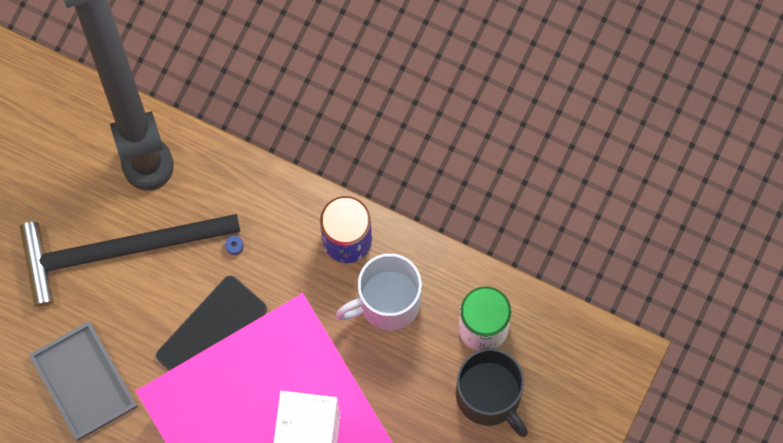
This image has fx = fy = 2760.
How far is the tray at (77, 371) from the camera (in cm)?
373.6
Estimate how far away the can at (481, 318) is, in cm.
351.8
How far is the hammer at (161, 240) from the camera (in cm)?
365.4
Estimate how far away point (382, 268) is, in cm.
364.7
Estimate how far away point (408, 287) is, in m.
3.671
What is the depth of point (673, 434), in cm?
447.8
